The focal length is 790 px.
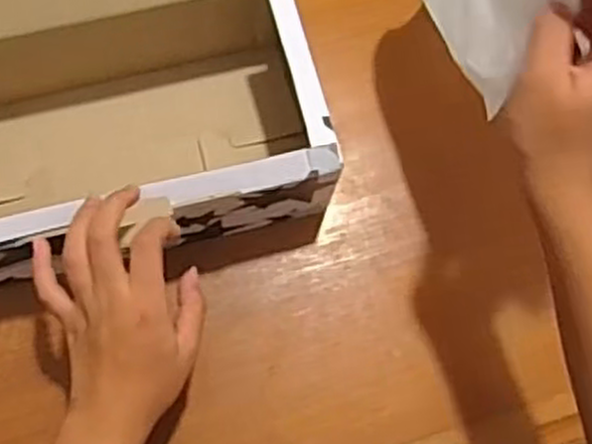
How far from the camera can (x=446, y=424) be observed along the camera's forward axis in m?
0.577

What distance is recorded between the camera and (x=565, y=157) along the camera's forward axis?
1.311 ft

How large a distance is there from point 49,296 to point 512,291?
1.065 ft

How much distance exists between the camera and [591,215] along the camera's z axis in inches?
15.74

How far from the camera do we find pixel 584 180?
1.309 feet

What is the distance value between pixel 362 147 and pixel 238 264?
13.8 centimetres

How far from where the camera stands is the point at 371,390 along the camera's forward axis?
1.897ft

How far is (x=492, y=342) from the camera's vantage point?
586mm

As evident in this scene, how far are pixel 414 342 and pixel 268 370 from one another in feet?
0.353

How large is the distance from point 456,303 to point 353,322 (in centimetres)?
7.6

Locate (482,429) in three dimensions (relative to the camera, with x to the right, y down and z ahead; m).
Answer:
(0.128, 0.142, 0.576)

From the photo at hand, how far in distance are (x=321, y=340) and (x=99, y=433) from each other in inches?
7.38

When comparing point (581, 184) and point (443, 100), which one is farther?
point (443, 100)

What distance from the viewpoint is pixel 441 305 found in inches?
23.27

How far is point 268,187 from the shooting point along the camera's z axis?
0.509 m

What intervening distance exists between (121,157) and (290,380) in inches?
8.27

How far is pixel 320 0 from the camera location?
66.6 centimetres

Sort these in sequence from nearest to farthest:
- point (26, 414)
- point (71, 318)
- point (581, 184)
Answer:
point (581, 184) < point (71, 318) < point (26, 414)

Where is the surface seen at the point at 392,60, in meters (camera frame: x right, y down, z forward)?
(0.079, -0.133, 0.645)

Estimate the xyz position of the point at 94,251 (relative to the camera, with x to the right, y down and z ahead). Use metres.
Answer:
(-0.118, 0.017, 0.456)

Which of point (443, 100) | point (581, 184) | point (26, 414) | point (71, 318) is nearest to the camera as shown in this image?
point (581, 184)

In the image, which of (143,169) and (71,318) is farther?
(143,169)

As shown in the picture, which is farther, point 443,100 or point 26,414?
point 443,100
